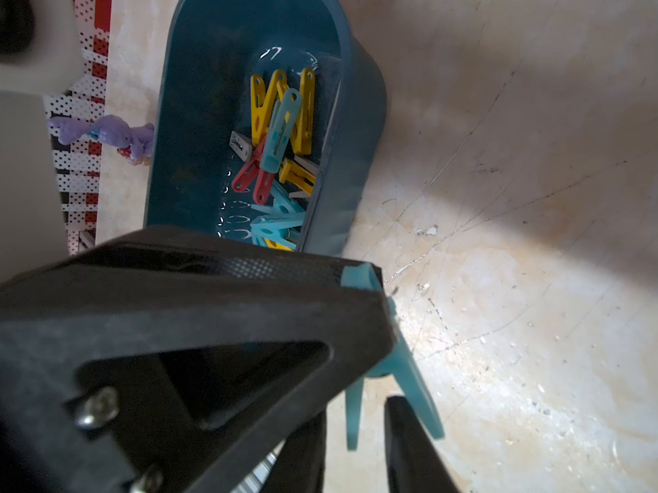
Q1. What's the distance to the teal-blue plastic A-shaped clothespin at pixel x=414, y=388 from the camera position? Report lengths in millimeters. No need to be exact. Digits only.
A1. 88

Q2. how much do we shift the wrist sideways to center the fingers on the teal-blue plastic A-shaped clothespin at pixel x=414, y=388
Report lengths in millimeters. No need to be exact. Digits only. Positive means right.
A2. +13

